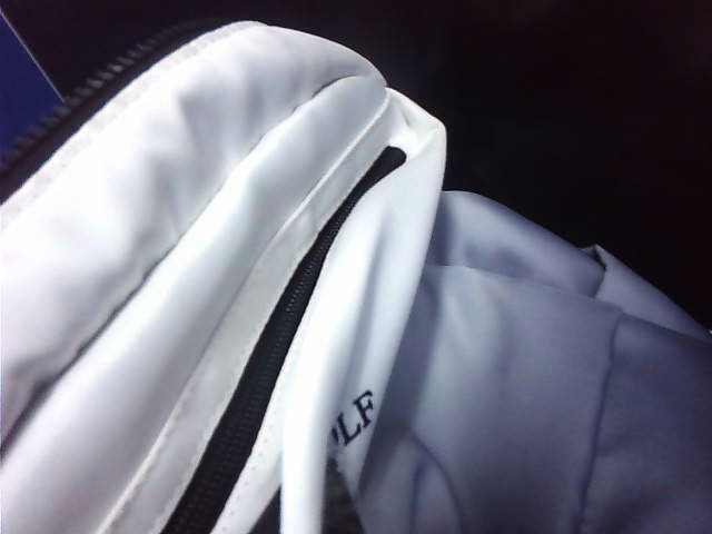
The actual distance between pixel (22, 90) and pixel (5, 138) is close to 2.5 inches.
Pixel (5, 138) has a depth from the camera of 22.5 inches.
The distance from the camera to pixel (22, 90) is 23.2 inches.
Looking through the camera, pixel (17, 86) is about 23.0 inches away.
